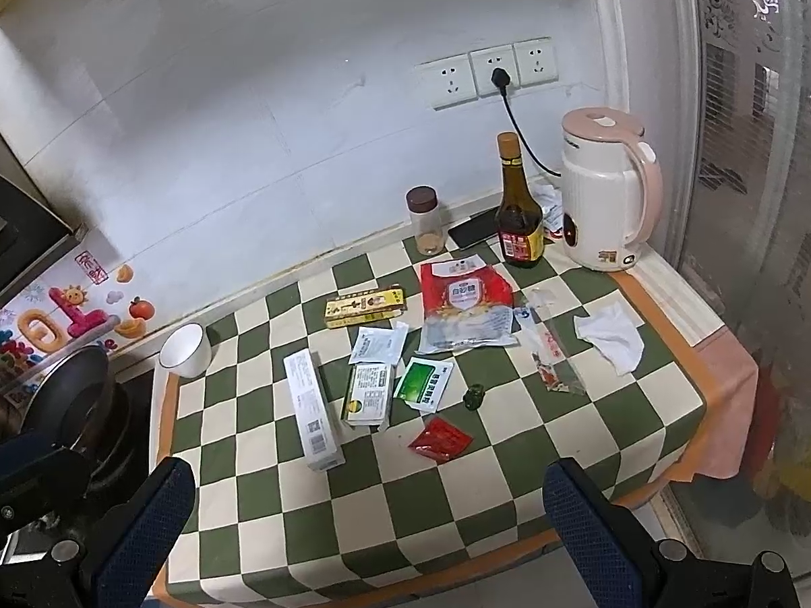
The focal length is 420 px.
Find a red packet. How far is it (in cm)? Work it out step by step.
Pixel: (440, 438)
Edges: (431, 459), (451, 424)
Span in pixels = √((451 − 431)² + (459 − 424)²) = 40 px
Real span ≈ 5.6 cm
Distance = focal length × real span / span in pixels = 420 × 5.6 / 40 = 58.8 cm
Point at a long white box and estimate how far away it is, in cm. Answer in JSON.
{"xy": [313, 410], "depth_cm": 64.3}
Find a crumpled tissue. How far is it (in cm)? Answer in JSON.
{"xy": [610, 332], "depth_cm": 55.4}
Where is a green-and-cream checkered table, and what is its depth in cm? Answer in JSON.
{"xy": [507, 491], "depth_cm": 47.7}
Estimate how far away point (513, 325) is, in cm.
62.9
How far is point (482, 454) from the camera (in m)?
0.52
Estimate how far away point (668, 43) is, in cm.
43.4
